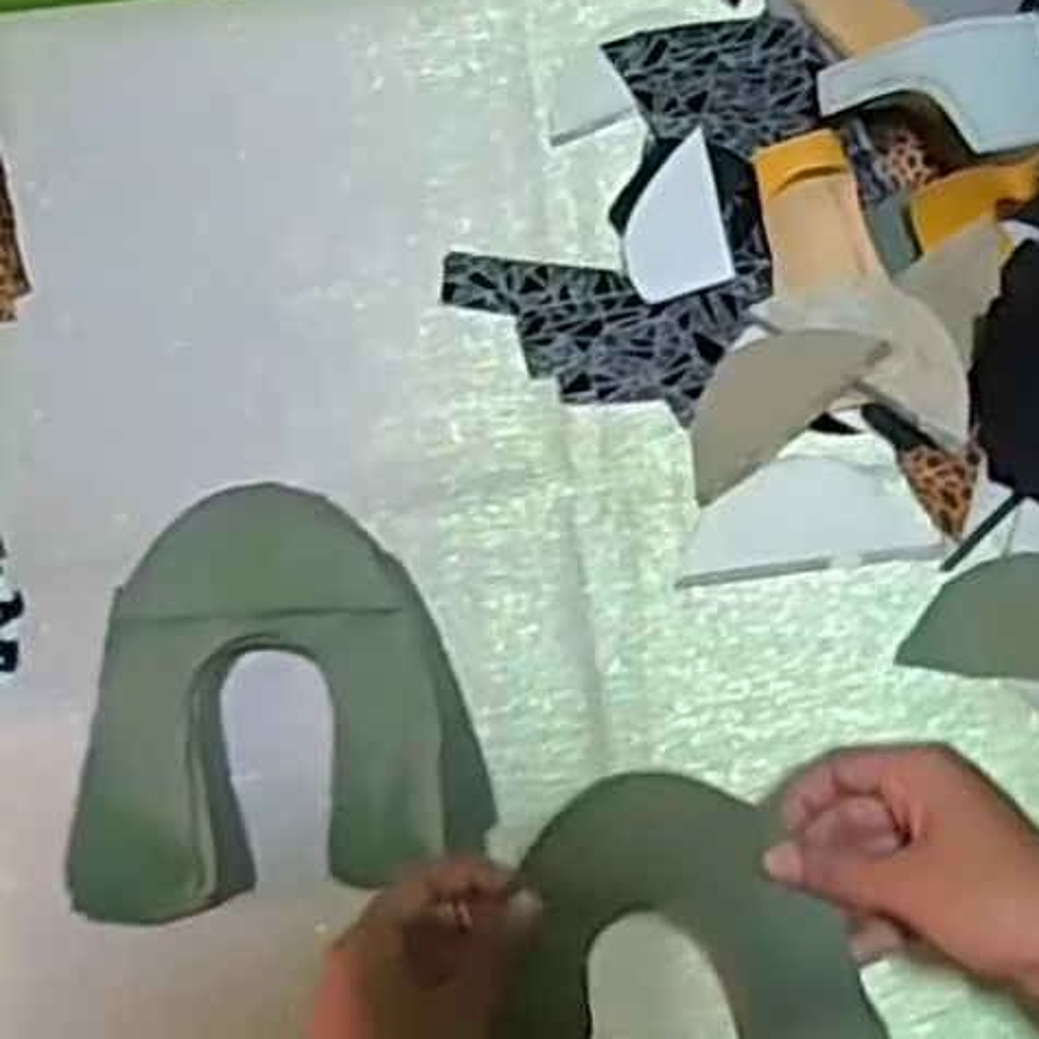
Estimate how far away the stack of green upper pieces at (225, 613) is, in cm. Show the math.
Endpoints: (230, 489), (230, 902)
Actual span ≈ 17.4 cm
Span in pixels = 902 - 489 = 413 px
Focal length ≈ 1490 px
Distance from the camera = focal length · actual span / span in pixels = 1490 · 17.4 / 413 = 62.8 cm
